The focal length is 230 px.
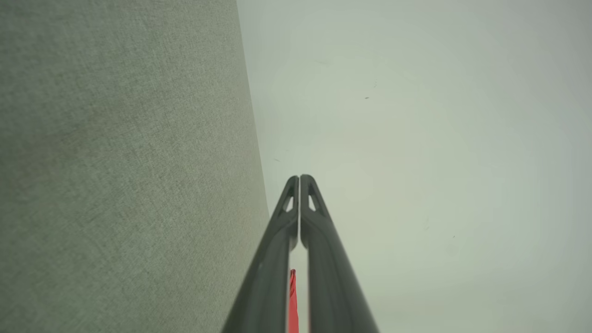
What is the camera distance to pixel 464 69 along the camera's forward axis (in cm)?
44.0

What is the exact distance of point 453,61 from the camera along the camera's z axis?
1.430 ft
